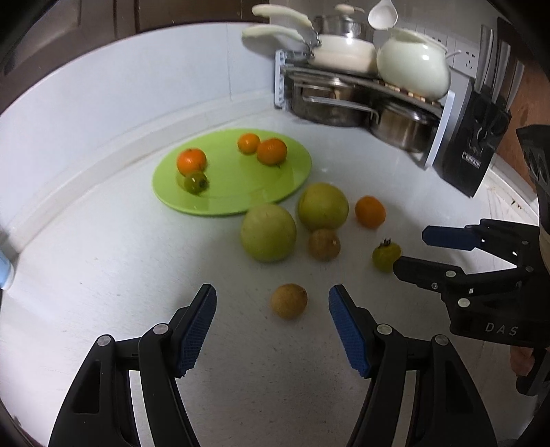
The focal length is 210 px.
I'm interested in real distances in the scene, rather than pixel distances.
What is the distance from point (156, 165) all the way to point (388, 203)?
367mm

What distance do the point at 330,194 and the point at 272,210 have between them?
56mm

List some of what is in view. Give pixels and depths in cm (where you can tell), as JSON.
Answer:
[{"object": "green tomato", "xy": [386, 256], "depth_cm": 16.6}, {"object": "cream jug", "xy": [413, 65]}, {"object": "green plate", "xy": [241, 193], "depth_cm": 24.7}, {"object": "black knife block", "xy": [474, 144]}]

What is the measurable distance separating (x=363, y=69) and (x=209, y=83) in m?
0.328

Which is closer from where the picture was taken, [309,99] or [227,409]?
[227,409]

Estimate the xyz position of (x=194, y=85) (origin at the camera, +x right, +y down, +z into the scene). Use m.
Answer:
(-0.159, -0.300, 0.331)

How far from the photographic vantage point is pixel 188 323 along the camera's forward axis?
0.079 meters

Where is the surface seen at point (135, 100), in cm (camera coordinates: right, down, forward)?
(-24.9, -24.1, 26.6)

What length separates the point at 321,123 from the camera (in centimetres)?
42.2

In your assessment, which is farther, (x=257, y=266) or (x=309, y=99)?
(x=309, y=99)

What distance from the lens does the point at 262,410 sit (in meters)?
0.107

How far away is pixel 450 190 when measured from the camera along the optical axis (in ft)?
0.927

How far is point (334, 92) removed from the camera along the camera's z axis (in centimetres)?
35.3

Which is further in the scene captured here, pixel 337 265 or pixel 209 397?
pixel 337 265

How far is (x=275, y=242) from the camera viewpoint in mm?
167

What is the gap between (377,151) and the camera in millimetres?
348

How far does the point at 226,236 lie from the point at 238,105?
1.206ft

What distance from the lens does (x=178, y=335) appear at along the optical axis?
7.0 centimetres
